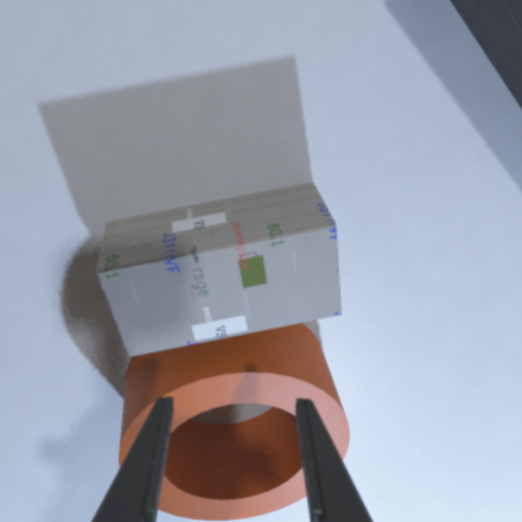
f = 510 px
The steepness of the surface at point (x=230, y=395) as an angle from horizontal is 0°.
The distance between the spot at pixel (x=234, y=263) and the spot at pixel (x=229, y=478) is 14.9 cm.
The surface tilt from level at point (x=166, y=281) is 0°.
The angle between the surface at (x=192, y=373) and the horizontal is 90°.
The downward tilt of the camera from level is 54°.
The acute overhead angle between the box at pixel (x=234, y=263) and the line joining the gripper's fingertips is 10°.
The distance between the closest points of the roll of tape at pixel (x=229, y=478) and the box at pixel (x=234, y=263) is 1.2 cm.
